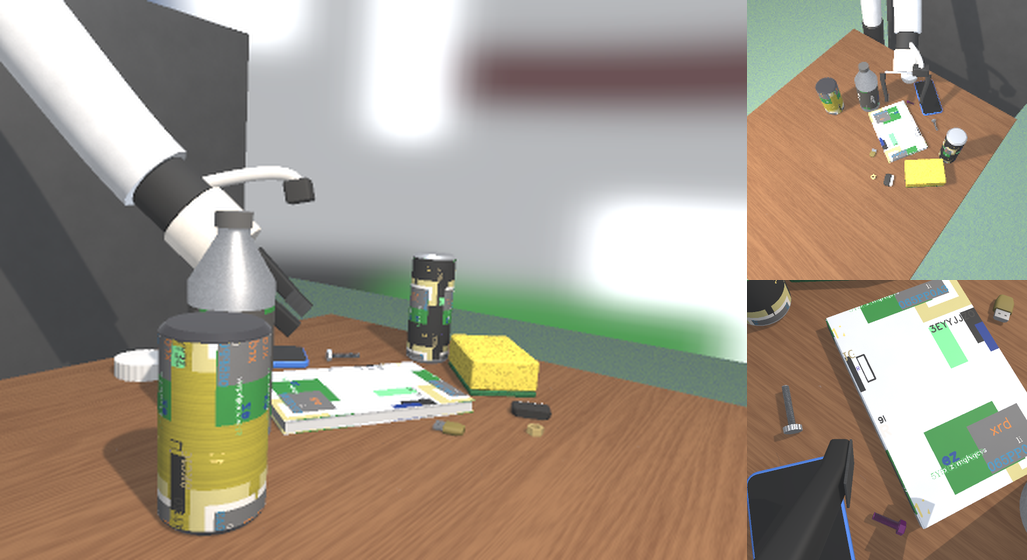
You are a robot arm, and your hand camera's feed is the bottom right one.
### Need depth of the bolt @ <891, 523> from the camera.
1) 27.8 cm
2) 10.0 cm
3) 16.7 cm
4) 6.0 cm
3

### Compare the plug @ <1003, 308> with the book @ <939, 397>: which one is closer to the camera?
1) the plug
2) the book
2

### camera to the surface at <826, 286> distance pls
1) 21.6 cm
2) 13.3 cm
1

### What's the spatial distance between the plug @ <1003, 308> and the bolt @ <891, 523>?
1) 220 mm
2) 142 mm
1

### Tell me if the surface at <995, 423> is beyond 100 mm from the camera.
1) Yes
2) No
1

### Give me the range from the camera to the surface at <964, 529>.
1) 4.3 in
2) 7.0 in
2

